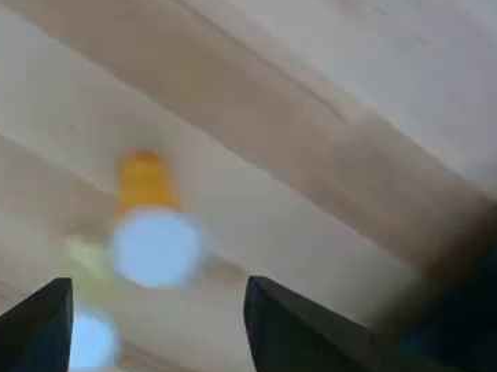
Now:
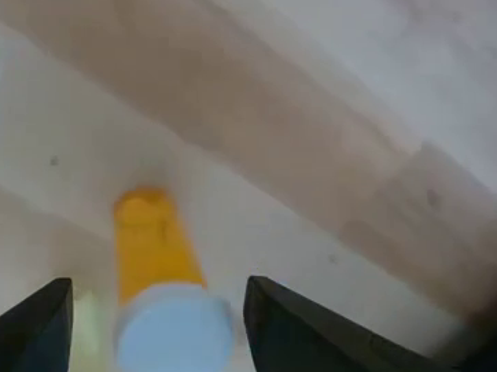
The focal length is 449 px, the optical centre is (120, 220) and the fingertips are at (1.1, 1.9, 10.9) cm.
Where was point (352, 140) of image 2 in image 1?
[308, 112]
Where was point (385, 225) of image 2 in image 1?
[342, 184]
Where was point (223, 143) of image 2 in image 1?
[204, 117]
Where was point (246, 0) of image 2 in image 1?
[215, 2]
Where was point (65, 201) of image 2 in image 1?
[79, 162]
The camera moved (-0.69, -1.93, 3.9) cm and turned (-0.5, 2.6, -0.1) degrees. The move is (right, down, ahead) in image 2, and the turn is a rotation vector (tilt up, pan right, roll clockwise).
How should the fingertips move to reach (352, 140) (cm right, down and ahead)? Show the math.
In image 1: (308, 112)
Lens distortion: small
With the camera's turn undone = (308, 112) rotated by (0.5, -2.6, 0.1) degrees = (285, 110)
Shift in x = 285 − 352 = -67 px
Pixels from centre = 285 − 120 = 165 px
Depth = (focal length × move right − pixels from centre × move ahead) / shift = (449 × (-0.69) − 165 × 3.9) / (-67) = (-309.81 − 643.5) / (-67) = -953.31 / (-67) = 14.2 cm
Right of the camera = (x − centre x) × depth / focal length = (352 − 120) × 14.2 / 449 = 7.3 cm
Down from the camera = (y − centre y) × depth / focal length = (140 − 220) × 14.2 / 449 = -2.5 cm
From the fingertips = (right, down, depth) − fingertips = (7.3, -2.5, 14.2) − (1.1, 1.9, 10.9) = (6.2, -4.4, 3.3) cm
If I closed now, would that point be between the fingertips? no
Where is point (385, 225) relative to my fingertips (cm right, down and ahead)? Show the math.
In image 1: (342, 184)
Lens distortion: small
With the camera's turn undone = (342, 184) rotated by (0.5, -2.6, 0.1) degrees = (317, 181)
Shift in x = 317 − 385 = -68 px
Pixels from centre = 317 − 120 = 197 px
Depth = (focal length × move right − pixels from centre × move ahead) / shift = (449 × (-0.69) − 197 × 3.9) / (-68) = (-309.81 − 768.3) / (-68) = -1078.11 / (-68) = 15.9 cm
Right of the camera = (x − centre x) × depth / focal length = (385 − 120) × 15.9 / 449 = 9.4 cm
Down from the camera = (y − centre y) × depth / focal length = (225 − 220) × 15.9 / 449 = 0.2 cm
From the fingertips = (right, down, depth) − fingertips = (9.4, 0.2, 15.9) − (1.1, 1.9, 10.9) = (8.3, -1.7, 5.0) cm
If I closed now, would that point be between the fingertips? no
